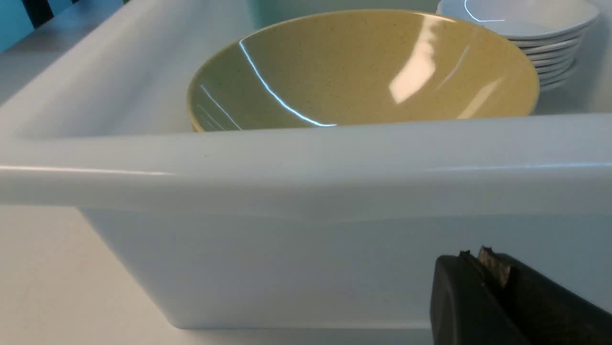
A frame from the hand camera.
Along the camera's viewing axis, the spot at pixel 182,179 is 5.4 in out.
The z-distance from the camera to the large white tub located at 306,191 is 5.2 in.
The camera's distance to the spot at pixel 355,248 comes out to 7.4 in.
